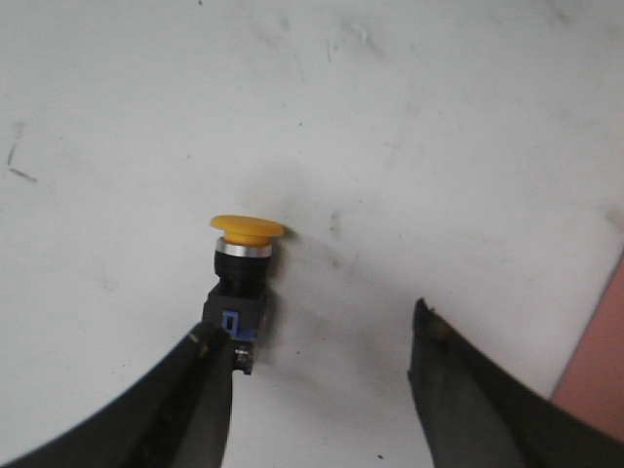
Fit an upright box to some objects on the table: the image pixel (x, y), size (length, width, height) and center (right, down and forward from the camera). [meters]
- yellow push button switch: [245, 231], [0.034, 0.014, 0.041], [-0.033, -0.002, 0.252] m

